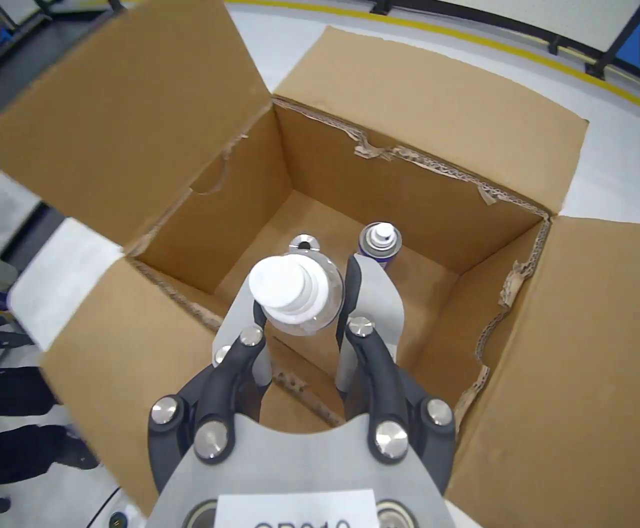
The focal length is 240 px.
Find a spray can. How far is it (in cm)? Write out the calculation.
Location: (382, 241)
Endpoints: (361, 231), (399, 251)
Size in pixels = √((399 - 361)² + (251 - 231)²) = 43 px
Actual size ≈ 4.5 cm
Depth = focal length × actual size / size in pixels = 240 × 4.5 / 43 = 25.1 cm
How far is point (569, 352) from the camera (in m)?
0.15
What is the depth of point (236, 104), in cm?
24.1
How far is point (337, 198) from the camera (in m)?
0.36
